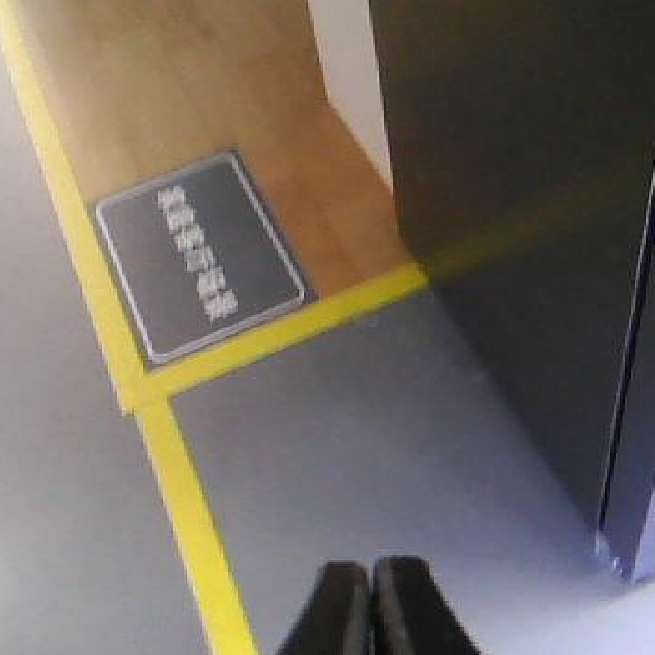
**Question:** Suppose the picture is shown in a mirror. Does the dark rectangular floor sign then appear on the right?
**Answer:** yes

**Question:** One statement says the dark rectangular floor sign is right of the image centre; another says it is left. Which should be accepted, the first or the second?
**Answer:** the second

